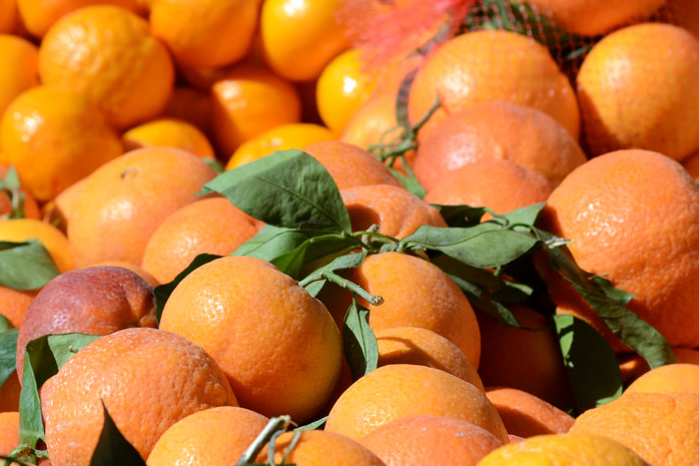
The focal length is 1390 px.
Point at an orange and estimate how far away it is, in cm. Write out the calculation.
Pixel: (127, 394)
Opposite edges: (45, 432), (207, 356)
Size in pixels = √((207 − 45)² + (432 − 356)²) = 179 px
Actual size ≈ 6.7 cm
Distance from the camera = focal length × actual size ÷ size in pixels = 1390 × 6.7 ÷ 179 = 52.0 cm
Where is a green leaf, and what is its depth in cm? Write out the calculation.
Pixel: (285, 192)
Opposite edges: (211, 179), (344, 206)
Size in pixels = √((344 − 211)² + (206 − 179)²) = 136 px
Actual size ≈ 6.5 cm
Distance from the camera = focal length × actual size ÷ size in pixels = 1390 × 6.5 ÷ 136 = 66.4 cm
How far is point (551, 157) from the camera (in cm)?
78.5
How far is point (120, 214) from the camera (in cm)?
77.1
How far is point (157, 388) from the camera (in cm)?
51.9
